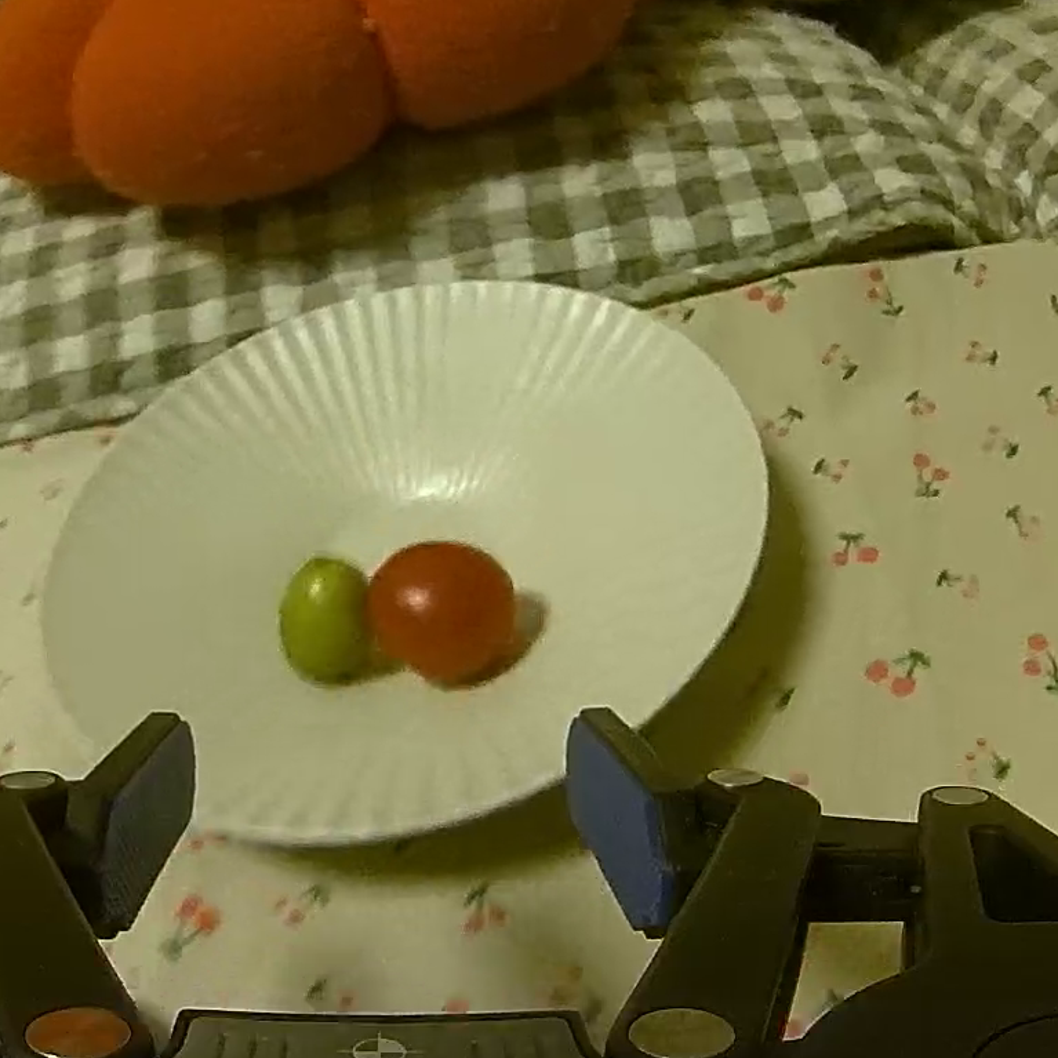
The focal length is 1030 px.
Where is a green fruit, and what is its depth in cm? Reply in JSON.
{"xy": [323, 606], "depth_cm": 28.1}
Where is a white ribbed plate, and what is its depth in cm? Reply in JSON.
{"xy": [545, 425], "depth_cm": 32.7}
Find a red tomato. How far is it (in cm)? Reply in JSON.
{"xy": [437, 600], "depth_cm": 27.1}
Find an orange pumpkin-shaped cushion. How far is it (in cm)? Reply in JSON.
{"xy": [231, 58], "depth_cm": 35.4}
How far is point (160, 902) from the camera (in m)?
0.26
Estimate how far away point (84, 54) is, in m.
0.38
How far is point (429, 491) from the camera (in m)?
0.34
